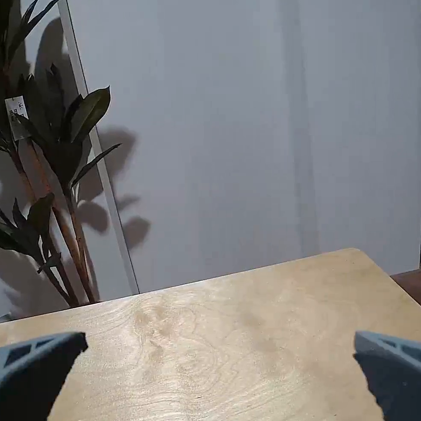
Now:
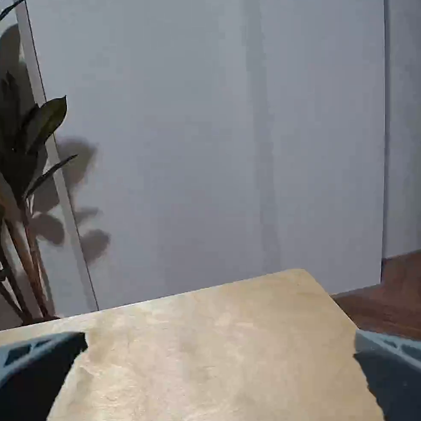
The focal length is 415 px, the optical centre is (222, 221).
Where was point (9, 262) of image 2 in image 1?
[56, 249]
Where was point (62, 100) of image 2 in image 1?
[105, 90]
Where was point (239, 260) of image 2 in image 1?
[277, 246]
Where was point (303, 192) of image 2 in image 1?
[342, 177]
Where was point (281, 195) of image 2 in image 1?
[319, 180]
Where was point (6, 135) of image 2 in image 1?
[52, 126]
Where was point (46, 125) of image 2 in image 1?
[90, 116]
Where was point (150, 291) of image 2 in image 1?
[189, 277]
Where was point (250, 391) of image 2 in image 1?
[316, 360]
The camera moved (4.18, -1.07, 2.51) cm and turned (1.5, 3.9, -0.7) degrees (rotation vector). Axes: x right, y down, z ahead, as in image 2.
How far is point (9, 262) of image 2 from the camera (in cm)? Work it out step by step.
In image 1: (56, 249)
Lens distortion: too large to triangulate
Depth ≈ 138.9 cm
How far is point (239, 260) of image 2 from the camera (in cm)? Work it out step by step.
In image 1: (277, 246)
Lens distortion: small
Corrected for the turn = (277, 246) rotated by (-1.5, -3.9, 0.7) degrees = (248, 257)
Parallax in x = 248 - 239 = 9 px, too small to triangulate
Depth ≈ 191.5 cm
